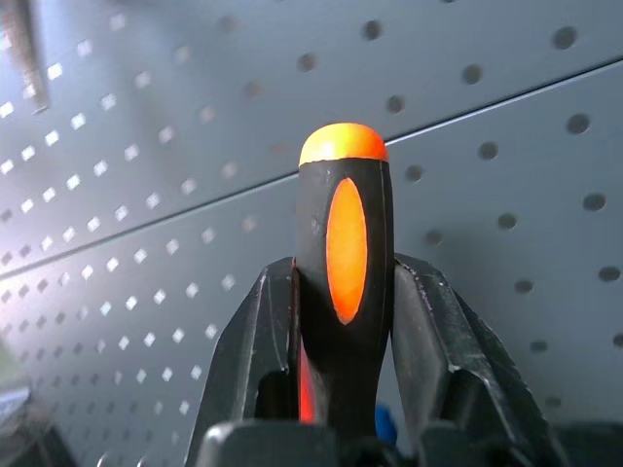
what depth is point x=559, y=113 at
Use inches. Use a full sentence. The depth of point x=559, y=113 is 4.3 inches.
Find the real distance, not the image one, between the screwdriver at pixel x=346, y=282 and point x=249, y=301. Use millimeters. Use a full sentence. The screwdriver at pixel x=346, y=282 and point x=249, y=301 sit about 21 millimeters from each other.
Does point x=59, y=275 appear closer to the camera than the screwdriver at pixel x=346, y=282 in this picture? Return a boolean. false
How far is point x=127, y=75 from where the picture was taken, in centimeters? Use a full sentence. The distance from the camera to point x=127, y=75 is 16.9 centimeters.
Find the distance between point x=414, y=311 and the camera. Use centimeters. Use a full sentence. In camera coordinates, point x=414, y=311 has a depth of 7.7 centimeters.
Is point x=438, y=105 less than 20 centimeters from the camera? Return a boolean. true
